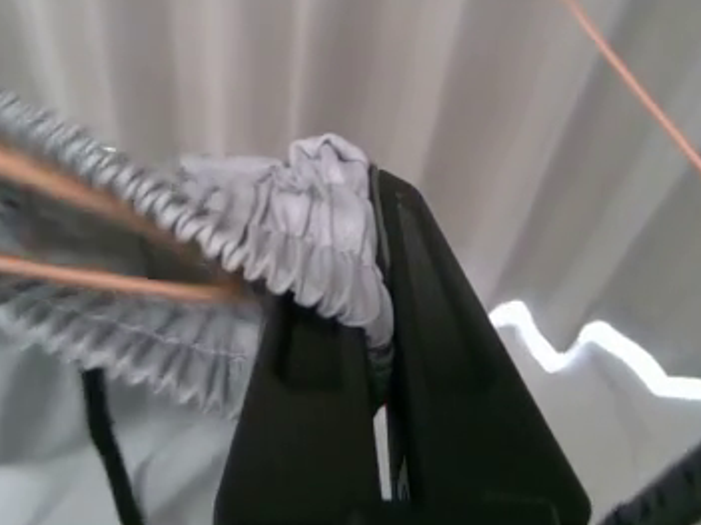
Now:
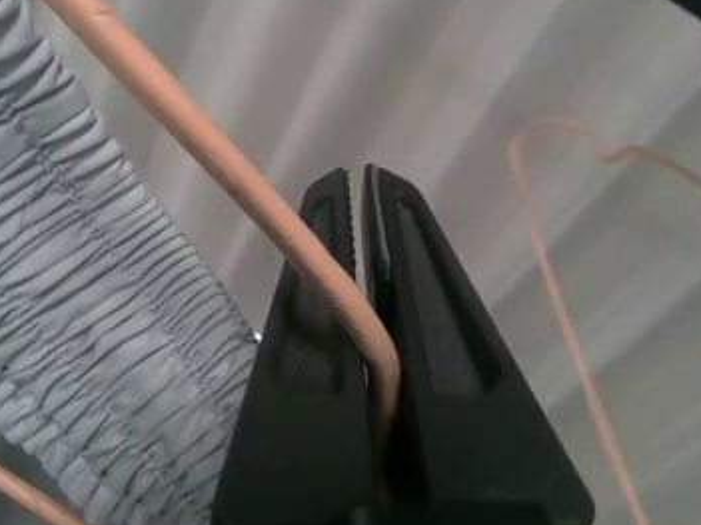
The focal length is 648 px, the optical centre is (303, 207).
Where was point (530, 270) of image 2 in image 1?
[596, 65]
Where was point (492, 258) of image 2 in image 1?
[550, 68]
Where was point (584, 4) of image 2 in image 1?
out of view
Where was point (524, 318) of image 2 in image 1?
[606, 119]
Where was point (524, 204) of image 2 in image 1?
out of view
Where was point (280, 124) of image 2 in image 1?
[281, 14]
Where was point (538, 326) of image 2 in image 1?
[624, 122]
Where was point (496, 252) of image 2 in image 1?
[552, 60]
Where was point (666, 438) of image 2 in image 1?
out of view
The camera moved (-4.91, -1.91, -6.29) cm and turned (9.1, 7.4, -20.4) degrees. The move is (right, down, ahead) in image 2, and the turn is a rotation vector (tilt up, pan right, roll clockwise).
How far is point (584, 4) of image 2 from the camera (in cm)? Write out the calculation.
In image 1: out of view, so can't triangulate
Depth by eye ≈ 85.6 cm
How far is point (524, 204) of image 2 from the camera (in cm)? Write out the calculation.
In image 1: out of view, so can't triangulate
Depth by eye ≈ 99.2 cm
